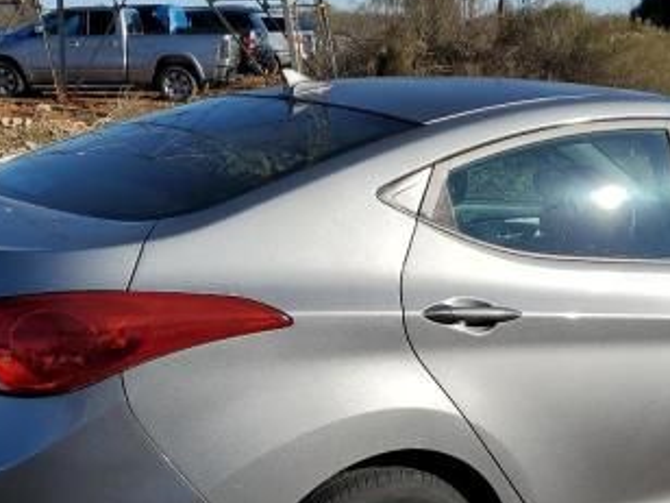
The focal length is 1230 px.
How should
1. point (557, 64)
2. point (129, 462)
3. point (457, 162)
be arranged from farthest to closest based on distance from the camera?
point (557, 64) > point (457, 162) > point (129, 462)

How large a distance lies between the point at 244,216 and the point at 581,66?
67.4 feet

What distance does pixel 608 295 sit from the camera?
326 centimetres

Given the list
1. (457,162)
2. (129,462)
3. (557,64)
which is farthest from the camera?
(557,64)

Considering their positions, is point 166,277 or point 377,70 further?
point 377,70

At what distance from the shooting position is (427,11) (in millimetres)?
23296

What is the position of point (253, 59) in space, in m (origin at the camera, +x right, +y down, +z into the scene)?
(-1.48, -3.52, 23.23)

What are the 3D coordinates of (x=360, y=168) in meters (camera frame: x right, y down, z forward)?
(0.06, -0.20, 3.07)

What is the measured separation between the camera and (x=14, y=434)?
2534 mm

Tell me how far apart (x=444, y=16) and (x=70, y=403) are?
2148 centimetres

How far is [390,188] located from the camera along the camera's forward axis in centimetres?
306

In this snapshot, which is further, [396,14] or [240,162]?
[396,14]

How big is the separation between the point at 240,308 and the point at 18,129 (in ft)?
50.2

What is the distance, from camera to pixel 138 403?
2.58 metres

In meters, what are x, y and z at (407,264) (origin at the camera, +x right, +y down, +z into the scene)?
(0.18, 0.03, 2.97)

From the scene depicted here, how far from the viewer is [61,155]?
144 inches

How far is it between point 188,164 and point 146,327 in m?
0.79

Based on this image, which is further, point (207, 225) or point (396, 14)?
point (396, 14)

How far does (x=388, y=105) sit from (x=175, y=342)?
1200mm

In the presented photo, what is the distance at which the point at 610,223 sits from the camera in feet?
11.2

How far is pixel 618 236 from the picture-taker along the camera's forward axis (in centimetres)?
341

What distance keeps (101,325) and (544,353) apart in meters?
1.15

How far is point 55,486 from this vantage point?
2.52 m
